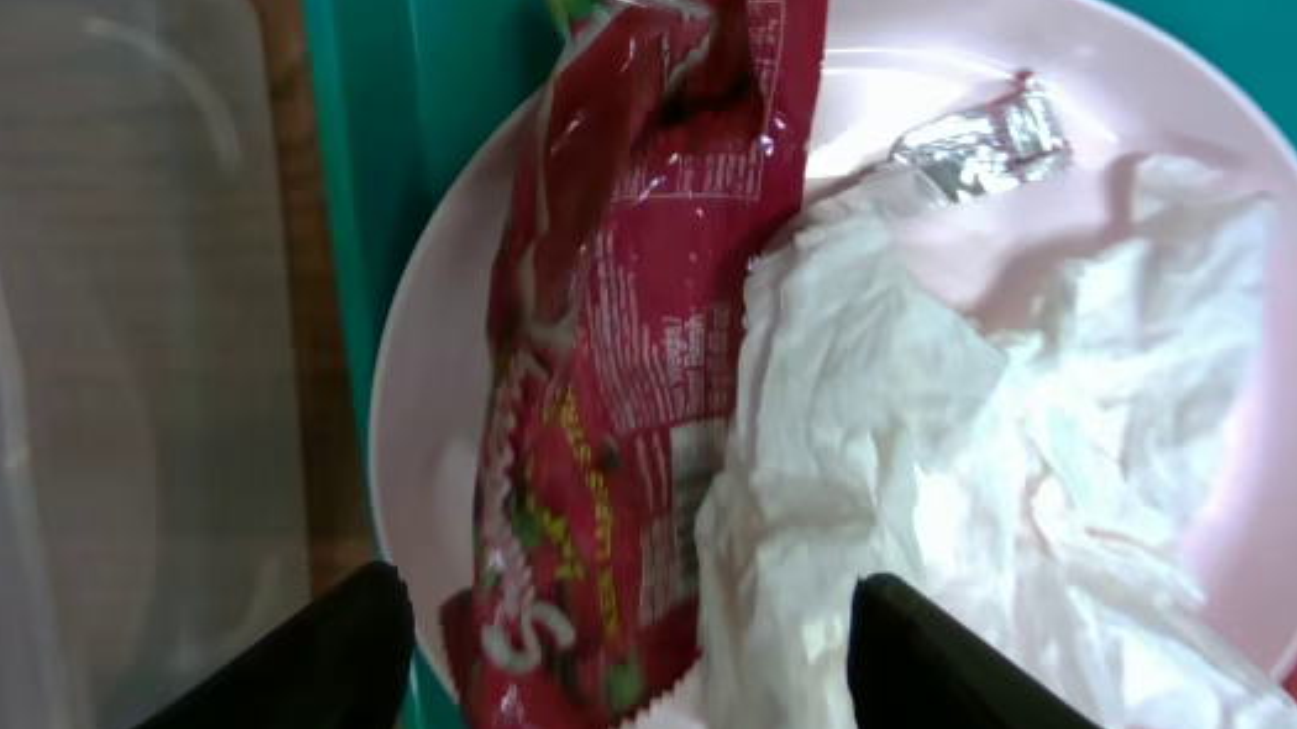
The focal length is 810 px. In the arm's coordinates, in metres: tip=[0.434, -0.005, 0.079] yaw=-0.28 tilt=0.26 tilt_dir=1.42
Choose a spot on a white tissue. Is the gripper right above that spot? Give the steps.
White tissue: at (984, 465)
Spot straight below the gripper: (636, 471)
Error right in the picture: about 0.069 m
Error up in the picture: about -0.007 m
Picture right, in the arm's axes = (cos(yaw), sin(yaw)) = (cos(-0.28), sin(-0.28)) = (0.961, -0.276)
Picture up, in the arm's axes = (-sin(yaw), cos(yaw)) = (0.276, 0.961)
Move = error right * picture right + error up * picture up = 0.069 * (0.961, -0.276) + (-0.007) * (0.276, 0.961) = (0.064, -0.026) m
New position = tip + move = (0.434, -0.005) + (0.064, -0.026) = (0.498, -0.031) m
Distance to move = sqrt(0.064^2 + (-0.026)^2) = 0.069 m
Lined up (within 0.02 m)? 0.069 >= 0.02, so no
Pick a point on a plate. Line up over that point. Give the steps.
Plate: at (940, 25)
Spot straight below the gripper: (636, 471)
Error right in the picture: about 0.052 m
Error up in the picture: about 0.075 m
Picture right, in the arm's axes = (cos(yaw), sin(yaw)) = (cos(-0.28), sin(-0.28)) = (0.961, -0.276)
Picture up, in the arm's axes = (-sin(yaw), cos(yaw)) = (0.276, 0.961)
Move = error right * picture right + error up * picture up = 0.052 * (0.961, -0.276) + 0.075 * (0.276, 0.961) = (0.071, 0.058) m
New position = tip + move = (0.434, -0.005) + (0.071, 0.058) = (0.505, 0.053) m
Distance to move = sqrt(0.071^2 + 0.058^2) = 0.092 m
Already lined up (within 0.02 m)? 0.092 >= 0.02, so no
